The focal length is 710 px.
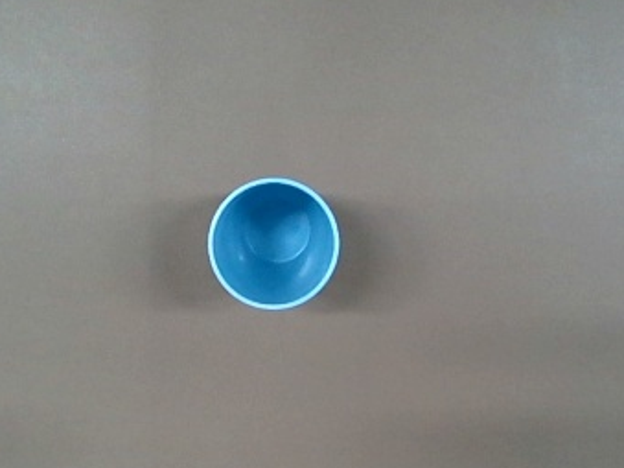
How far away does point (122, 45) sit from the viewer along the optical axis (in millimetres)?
514

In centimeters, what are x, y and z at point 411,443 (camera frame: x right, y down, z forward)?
(7.7, 16.2, 54.1)

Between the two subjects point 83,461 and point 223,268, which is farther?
point 83,461

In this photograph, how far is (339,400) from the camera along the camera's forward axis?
21.16 inches

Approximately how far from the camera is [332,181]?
0.525 m

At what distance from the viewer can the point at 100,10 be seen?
51.2 centimetres

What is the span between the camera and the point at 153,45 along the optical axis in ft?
1.688

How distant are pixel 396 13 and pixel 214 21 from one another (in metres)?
0.128

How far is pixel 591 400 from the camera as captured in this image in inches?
21.32

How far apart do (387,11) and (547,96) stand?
5.08 inches

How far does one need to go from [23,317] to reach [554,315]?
40.0cm

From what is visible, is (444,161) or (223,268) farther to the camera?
(444,161)

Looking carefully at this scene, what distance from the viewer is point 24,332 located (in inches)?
20.79

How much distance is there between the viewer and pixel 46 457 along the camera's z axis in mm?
536

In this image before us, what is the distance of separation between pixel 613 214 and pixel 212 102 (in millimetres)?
304

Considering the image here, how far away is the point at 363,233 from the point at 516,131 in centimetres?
13.1

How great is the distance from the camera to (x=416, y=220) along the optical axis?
528 millimetres

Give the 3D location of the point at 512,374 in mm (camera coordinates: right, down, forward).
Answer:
(153, 108, 539)

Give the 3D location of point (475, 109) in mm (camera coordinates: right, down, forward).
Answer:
(117, -88, 523)

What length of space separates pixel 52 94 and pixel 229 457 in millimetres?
299
